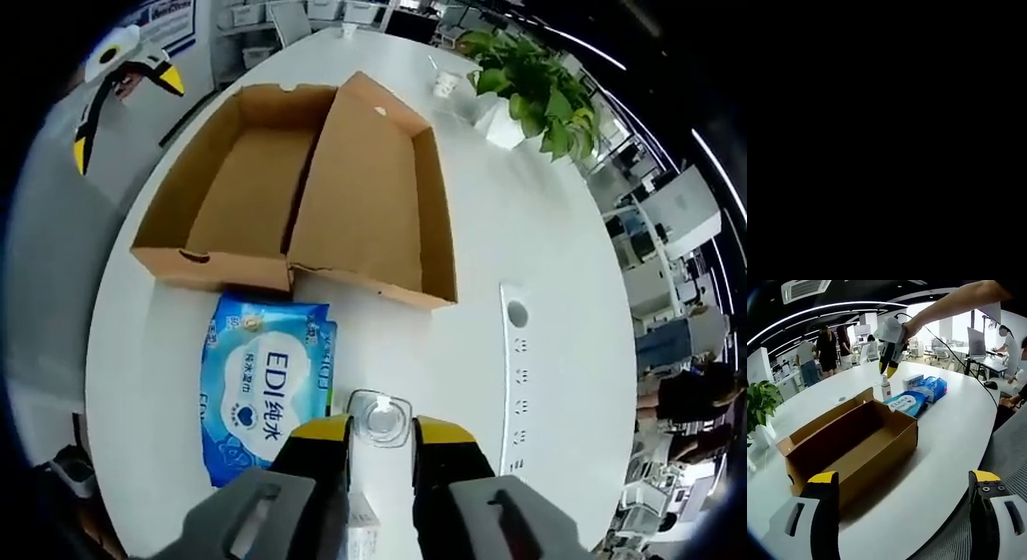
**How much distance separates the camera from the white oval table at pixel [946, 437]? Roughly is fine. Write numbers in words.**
Twelve inches

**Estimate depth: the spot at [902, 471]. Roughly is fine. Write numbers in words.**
Ten inches

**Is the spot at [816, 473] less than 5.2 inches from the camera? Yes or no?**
No

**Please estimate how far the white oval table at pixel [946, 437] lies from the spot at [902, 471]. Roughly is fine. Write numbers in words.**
Six inches

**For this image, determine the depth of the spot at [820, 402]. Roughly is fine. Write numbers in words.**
Twenty-four inches

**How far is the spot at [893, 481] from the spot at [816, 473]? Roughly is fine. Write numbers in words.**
Eight inches

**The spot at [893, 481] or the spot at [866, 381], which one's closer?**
The spot at [893, 481]

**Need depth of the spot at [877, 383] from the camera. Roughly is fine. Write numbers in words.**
Twenty-six inches

